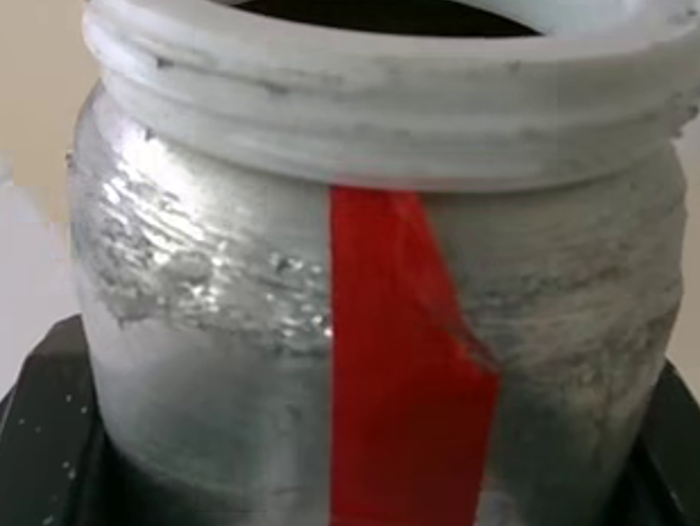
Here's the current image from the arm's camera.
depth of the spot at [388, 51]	5 centimetres
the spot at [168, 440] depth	6 centimetres
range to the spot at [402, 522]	6 centimetres
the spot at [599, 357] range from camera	6 centimetres
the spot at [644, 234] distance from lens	6 centimetres
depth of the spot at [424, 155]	5 centimetres
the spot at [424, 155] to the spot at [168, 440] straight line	3 centimetres
